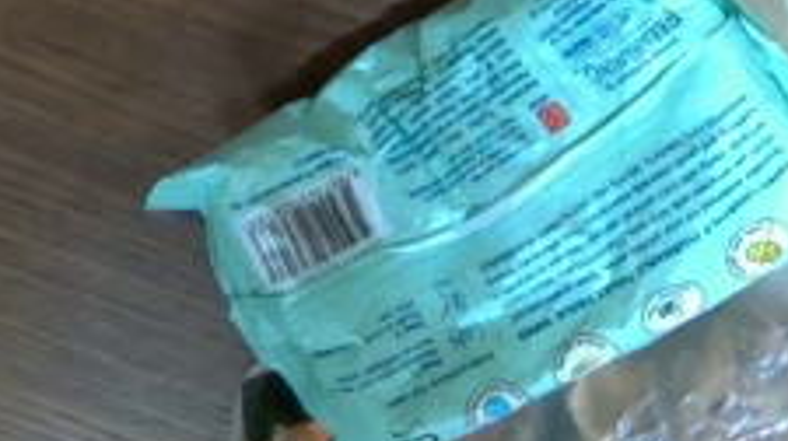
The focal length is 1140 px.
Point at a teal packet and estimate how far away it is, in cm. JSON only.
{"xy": [572, 155], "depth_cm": 21.4}
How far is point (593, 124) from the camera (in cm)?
21.2
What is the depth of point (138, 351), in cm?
27.7
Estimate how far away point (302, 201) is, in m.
0.224
